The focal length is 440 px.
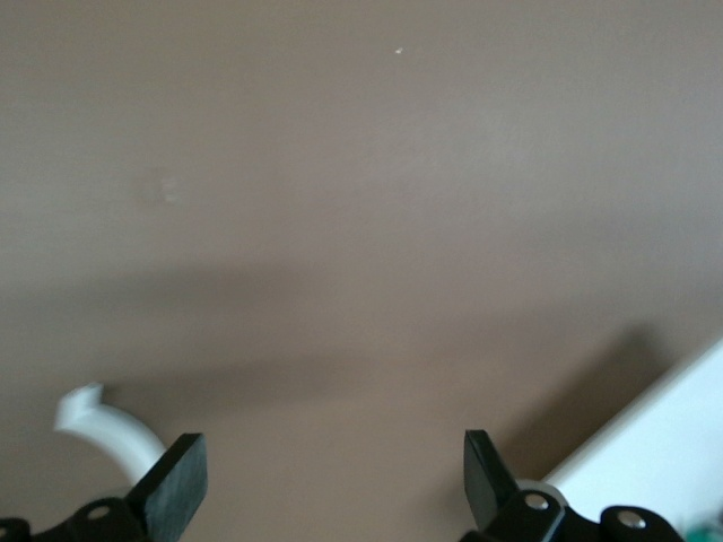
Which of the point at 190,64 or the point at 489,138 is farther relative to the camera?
the point at 489,138

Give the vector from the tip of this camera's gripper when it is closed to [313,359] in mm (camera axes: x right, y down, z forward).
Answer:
(-33, 8, 204)

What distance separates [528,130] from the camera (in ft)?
1.179

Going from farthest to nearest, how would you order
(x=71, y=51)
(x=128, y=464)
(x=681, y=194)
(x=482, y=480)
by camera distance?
(x=681, y=194)
(x=128, y=464)
(x=71, y=51)
(x=482, y=480)

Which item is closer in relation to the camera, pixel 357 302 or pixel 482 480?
pixel 482 480

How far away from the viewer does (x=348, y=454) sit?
0.383m

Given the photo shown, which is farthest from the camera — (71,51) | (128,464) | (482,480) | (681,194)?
(681,194)

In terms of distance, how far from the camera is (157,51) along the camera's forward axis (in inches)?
12.73

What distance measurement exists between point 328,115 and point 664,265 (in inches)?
12.69

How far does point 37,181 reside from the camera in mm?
327

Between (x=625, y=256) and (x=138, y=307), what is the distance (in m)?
0.414

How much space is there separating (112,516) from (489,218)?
329mm

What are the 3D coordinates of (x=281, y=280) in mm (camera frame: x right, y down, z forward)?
(-68, 4, 356)

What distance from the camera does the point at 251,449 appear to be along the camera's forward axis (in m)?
0.373

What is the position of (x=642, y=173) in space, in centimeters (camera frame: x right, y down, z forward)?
(23.9, -8.9, 37.4)

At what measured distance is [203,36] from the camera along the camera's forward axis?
1.067 feet

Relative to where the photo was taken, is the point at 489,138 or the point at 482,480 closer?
the point at 482,480

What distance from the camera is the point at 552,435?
40.0 centimetres

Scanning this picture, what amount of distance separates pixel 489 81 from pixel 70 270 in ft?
1.193

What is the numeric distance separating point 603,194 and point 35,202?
0.458 meters

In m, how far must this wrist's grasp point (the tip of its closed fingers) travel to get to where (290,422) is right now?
0.225

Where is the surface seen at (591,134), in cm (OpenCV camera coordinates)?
(19.0, -11.9, 36.5)

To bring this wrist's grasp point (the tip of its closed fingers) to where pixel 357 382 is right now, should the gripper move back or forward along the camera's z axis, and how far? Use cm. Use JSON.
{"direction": "forward", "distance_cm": 21.0}

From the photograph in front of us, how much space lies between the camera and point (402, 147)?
1.152 feet

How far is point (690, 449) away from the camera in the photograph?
1.113 feet

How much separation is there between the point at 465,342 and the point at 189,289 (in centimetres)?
23.5

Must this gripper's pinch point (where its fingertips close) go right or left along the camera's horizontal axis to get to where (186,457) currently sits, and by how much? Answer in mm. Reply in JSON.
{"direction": "left", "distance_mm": 45}
